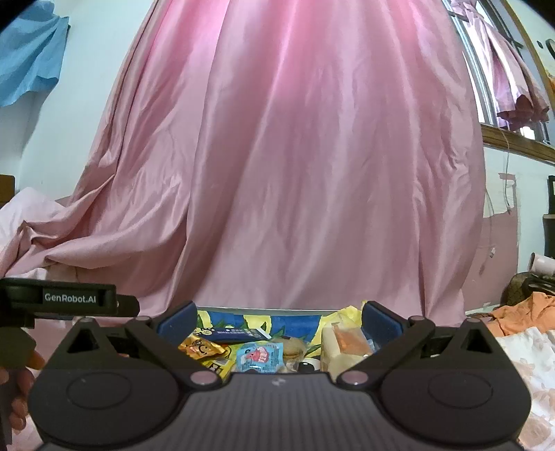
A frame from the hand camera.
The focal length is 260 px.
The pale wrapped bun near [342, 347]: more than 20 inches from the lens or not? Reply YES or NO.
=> NO
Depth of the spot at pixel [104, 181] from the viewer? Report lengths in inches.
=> about 18.3 inches
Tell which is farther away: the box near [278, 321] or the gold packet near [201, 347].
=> the box
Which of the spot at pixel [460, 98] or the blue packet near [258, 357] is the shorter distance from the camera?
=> the blue packet near [258, 357]
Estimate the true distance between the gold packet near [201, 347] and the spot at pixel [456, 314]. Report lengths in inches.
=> about 23.7 inches
